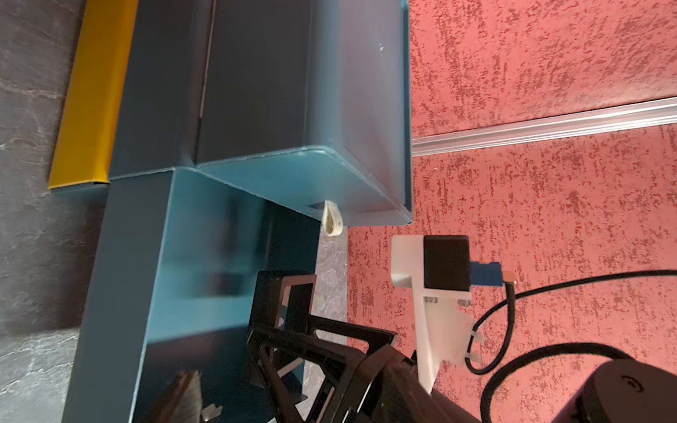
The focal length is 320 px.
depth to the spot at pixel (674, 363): 63cm
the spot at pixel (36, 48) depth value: 21cm
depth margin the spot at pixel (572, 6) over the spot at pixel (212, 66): 24cm
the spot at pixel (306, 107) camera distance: 13cm
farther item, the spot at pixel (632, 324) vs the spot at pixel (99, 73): The spot at pixel (632, 324)
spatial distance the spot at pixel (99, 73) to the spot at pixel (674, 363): 90cm
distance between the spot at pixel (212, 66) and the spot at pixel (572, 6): 43cm
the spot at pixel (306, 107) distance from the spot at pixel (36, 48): 23cm
